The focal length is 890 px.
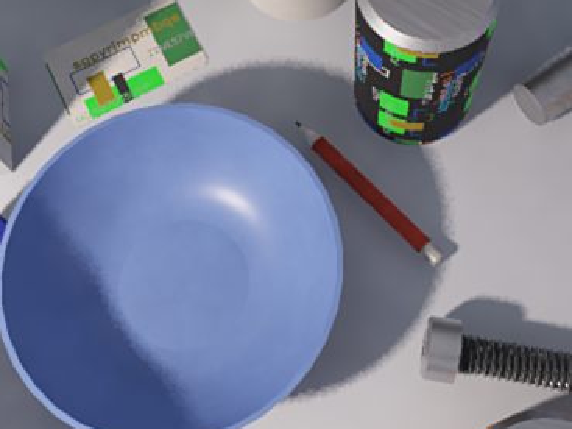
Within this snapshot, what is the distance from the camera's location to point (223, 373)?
45.8 centimetres

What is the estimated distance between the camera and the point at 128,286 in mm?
480

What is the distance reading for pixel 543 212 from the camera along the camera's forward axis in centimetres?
48.1

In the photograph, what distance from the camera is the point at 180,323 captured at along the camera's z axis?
1.550 ft

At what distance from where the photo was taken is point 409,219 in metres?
0.48

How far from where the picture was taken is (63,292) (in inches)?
18.43
